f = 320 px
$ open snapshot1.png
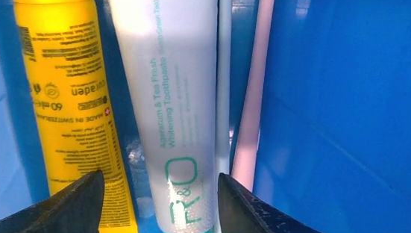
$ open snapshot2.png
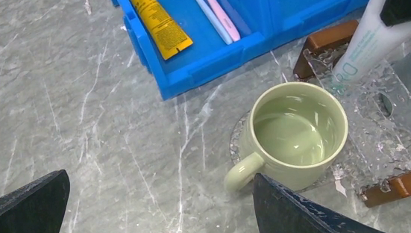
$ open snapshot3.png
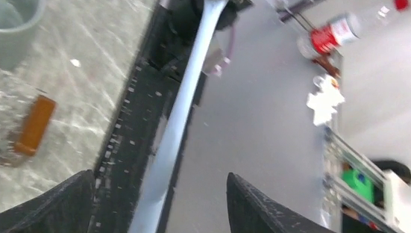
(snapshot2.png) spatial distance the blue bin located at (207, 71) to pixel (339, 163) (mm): 191
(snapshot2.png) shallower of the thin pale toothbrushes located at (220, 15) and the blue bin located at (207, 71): blue bin
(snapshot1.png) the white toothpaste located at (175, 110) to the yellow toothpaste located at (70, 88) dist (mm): 44
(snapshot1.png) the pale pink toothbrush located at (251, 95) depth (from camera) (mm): 163
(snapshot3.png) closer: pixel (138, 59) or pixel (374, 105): pixel (138, 59)
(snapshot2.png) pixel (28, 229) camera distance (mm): 101
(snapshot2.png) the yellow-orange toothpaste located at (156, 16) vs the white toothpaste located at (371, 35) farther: yellow-orange toothpaste
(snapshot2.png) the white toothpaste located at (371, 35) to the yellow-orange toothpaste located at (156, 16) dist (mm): 274
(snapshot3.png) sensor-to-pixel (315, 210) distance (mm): 697
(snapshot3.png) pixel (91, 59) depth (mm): 432
